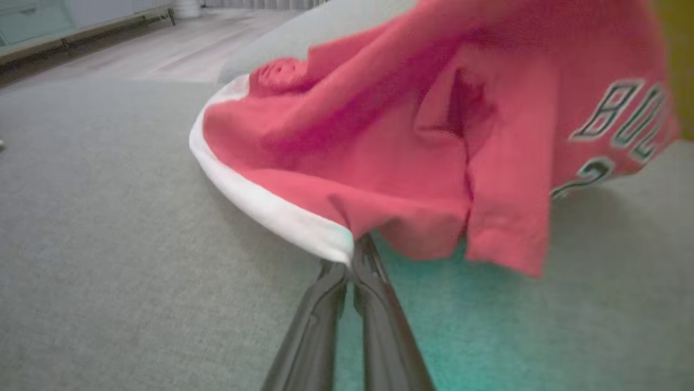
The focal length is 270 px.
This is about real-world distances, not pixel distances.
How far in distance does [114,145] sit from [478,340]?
0.281 metres

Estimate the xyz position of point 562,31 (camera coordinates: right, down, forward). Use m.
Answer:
(0.085, -0.074, 0.101)

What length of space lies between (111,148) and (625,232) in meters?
0.360

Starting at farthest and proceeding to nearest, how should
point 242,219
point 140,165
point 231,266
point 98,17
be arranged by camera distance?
point 98,17 → point 140,165 → point 242,219 → point 231,266

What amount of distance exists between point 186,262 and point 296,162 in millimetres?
77

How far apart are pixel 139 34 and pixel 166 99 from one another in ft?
9.344

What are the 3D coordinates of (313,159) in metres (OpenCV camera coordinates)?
(-0.020, -0.033, 0.153)

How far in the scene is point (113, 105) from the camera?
0.894 ft

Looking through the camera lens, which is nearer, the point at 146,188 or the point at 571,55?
the point at 571,55

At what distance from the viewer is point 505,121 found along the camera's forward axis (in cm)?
11.2

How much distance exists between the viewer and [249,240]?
14.1 centimetres

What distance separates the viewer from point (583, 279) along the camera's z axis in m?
0.128

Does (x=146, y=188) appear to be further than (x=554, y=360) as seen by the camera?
Yes

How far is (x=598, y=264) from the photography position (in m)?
0.134

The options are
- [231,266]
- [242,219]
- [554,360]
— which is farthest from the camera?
[242,219]

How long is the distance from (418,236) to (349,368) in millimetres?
59

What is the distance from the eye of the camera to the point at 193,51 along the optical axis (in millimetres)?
1768

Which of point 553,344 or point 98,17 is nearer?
point 553,344

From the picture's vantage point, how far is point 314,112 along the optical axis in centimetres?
14.0

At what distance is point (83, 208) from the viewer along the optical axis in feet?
0.519

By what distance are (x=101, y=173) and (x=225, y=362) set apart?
17.2 centimetres

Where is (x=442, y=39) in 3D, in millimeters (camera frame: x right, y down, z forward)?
(41, -77, 115)

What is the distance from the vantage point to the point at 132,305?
11.8 cm
